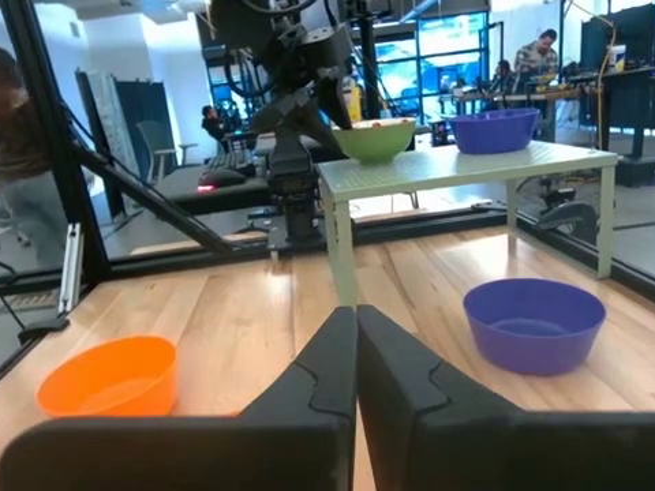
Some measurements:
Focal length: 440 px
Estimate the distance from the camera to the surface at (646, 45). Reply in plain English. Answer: Its depth is about 4.04 m.
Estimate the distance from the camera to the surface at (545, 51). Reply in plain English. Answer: Its depth is about 3.80 m.
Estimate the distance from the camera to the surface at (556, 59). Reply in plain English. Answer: Its depth is about 3.85 m.
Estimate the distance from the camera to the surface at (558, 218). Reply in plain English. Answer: Its depth is about 0.68 m.
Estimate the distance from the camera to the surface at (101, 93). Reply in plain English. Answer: Its depth is about 3.93 m.
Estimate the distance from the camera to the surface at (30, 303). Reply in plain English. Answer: Its depth is about 0.74 m.
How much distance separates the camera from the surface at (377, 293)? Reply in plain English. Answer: 0.58 m or so.
